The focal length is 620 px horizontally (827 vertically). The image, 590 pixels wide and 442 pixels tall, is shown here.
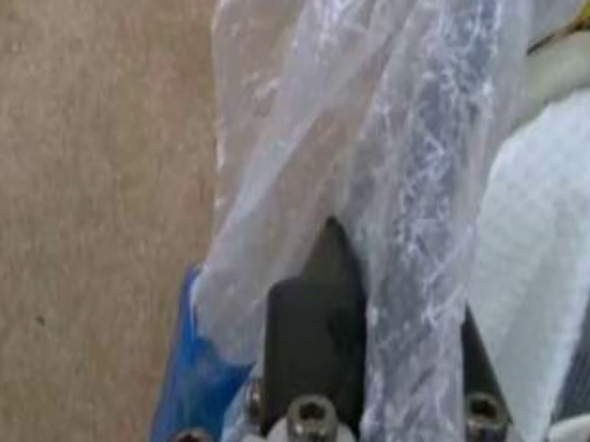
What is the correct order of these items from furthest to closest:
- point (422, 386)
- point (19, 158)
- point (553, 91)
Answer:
point (19, 158) > point (553, 91) > point (422, 386)

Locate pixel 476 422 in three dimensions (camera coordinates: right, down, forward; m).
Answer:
(0.027, 0.023, 0.092)

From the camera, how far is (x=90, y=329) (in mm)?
424

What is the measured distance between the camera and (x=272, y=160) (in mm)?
131

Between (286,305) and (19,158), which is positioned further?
(19,158)

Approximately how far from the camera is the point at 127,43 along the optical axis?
0.53 m

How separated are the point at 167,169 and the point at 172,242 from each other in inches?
1.96

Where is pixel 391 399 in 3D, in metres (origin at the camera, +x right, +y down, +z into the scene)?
(0.015, 0.020, 0.091)

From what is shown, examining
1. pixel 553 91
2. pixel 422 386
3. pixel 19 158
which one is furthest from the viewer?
pixel 19 158

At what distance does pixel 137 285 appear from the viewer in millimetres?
445

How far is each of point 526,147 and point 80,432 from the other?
13.43 inches

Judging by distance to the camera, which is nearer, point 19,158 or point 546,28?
point 546,28

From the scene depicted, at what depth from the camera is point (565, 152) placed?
13.6 cm

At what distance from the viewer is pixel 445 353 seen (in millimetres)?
91

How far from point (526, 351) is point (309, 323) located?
6.7 cm

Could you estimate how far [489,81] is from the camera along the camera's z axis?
98mm

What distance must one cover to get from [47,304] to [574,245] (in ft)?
1.22

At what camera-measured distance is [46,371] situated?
40.6 cm

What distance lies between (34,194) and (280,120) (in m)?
0.38

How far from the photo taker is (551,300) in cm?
14.3

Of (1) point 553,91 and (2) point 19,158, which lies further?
(2) point 19,158

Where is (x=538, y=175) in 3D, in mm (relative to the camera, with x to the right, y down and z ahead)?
(54, -7, 136)

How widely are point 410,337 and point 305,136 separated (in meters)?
0.04
